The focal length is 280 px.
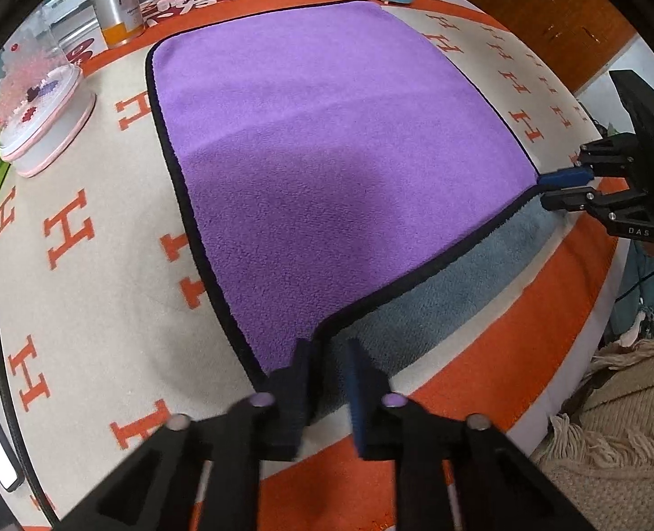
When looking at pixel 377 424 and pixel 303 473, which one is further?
pixel 303 473

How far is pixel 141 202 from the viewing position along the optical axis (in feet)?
0.441

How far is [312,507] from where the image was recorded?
10.7 cm

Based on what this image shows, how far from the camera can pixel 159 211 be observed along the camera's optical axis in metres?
0.135

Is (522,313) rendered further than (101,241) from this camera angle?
Yes

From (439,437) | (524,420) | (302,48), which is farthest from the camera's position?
(302,48)

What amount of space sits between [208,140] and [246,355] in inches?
4.98

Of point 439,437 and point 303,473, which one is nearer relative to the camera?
point 439,437

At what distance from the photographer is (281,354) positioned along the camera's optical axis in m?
0.124

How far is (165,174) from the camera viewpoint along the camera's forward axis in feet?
0.462

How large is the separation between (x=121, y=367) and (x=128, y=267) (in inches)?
2.17

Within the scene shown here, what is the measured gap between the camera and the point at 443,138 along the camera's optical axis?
18.0 cm

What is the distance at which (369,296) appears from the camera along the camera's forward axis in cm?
13.8

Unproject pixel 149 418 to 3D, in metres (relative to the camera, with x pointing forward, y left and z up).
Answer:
(0.106, 0.093, -0.079)

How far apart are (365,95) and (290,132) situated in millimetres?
71

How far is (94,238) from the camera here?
0.123 m

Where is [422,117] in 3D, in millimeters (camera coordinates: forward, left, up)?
(181, -73, 114)

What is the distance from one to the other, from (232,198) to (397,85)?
6.42 inches

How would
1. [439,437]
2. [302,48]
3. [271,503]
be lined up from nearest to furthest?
[439,437] < [271,503] < [302,48]

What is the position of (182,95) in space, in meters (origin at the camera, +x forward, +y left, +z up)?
(0.152, 0.103, 0.124)

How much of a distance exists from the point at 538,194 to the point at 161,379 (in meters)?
0.302

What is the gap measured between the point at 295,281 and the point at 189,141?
0.110 meters

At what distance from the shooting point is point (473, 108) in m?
0.202
